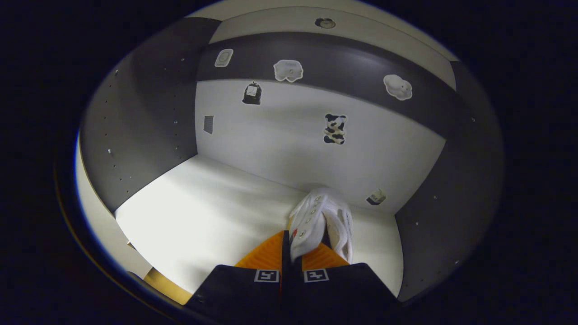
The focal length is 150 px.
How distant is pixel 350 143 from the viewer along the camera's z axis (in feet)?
0.641

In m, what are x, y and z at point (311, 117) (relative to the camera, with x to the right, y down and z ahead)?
(0.031, -0.080, 0.193)

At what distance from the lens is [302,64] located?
154 millimetres

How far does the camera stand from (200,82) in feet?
0.659

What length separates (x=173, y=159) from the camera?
235 mm

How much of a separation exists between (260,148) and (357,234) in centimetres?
23.6

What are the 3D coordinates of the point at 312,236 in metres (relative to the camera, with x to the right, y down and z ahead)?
(0.020, 0.070, 0.112)

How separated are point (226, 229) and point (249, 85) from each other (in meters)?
0.247

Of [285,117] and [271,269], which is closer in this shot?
[271,269]

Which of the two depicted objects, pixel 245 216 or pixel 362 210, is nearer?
pixel 245 216

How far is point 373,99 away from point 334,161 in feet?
0.405

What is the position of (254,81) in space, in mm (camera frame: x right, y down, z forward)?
(-57, -152, 185)

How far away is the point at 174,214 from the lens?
0.156 meters

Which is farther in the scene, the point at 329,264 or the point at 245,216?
the point at 245,216

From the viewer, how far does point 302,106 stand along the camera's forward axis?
0.189 m

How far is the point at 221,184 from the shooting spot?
0.245 m

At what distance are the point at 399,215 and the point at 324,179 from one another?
0.618ft

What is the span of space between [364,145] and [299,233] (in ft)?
0.530

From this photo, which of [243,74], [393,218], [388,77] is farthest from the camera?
[393,218]

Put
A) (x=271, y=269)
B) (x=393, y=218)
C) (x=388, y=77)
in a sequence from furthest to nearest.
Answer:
1. (x=393, y=218)
2. (x=388, y=77)
3. (x=271, y=269)

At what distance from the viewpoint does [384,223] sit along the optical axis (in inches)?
8.58

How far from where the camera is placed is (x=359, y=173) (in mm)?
214

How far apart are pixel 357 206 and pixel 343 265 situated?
200 millimetres
